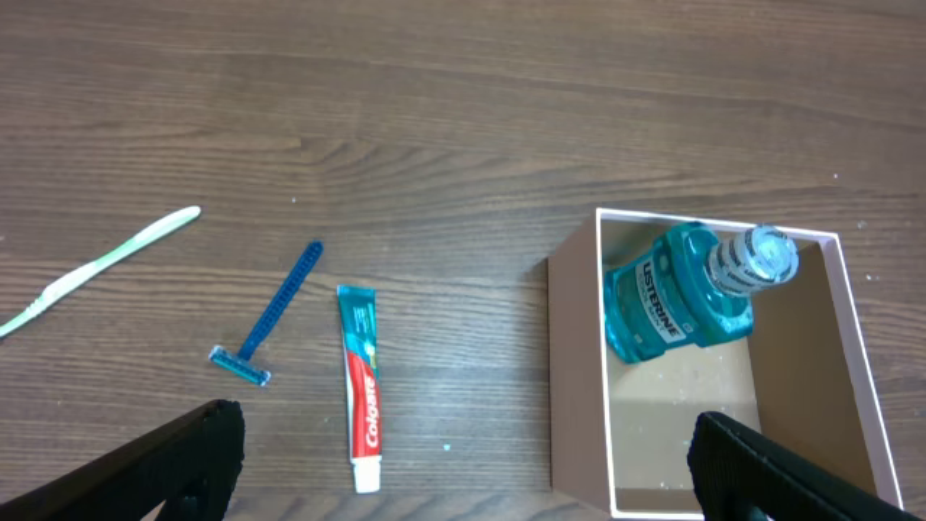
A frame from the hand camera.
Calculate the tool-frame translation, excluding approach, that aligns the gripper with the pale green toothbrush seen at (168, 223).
left 0.230 m, down 0.061 m
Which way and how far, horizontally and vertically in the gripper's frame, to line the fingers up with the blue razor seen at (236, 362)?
left 0.163 m, down 0.140 m
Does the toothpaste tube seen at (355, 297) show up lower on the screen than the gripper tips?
no
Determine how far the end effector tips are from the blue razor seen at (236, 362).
roughly 0.293 m
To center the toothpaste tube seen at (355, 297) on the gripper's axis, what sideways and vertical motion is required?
left 0.083 m, down 0.109 m
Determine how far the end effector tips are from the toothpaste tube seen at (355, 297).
roughly 0.273 m
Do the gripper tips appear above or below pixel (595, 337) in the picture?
below
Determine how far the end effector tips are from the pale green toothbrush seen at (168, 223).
roughly 0.358 m
